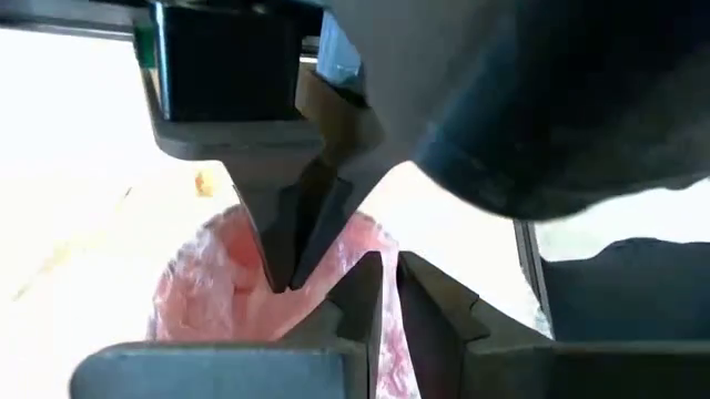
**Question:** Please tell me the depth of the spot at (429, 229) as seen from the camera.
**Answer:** 24.5 centimeters.

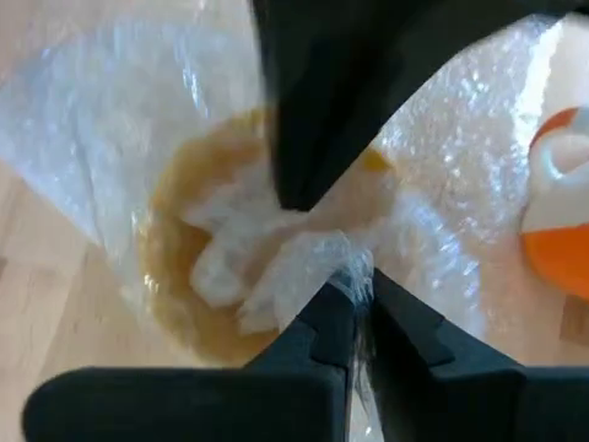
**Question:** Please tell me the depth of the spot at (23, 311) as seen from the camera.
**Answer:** 18.6 centimeters.

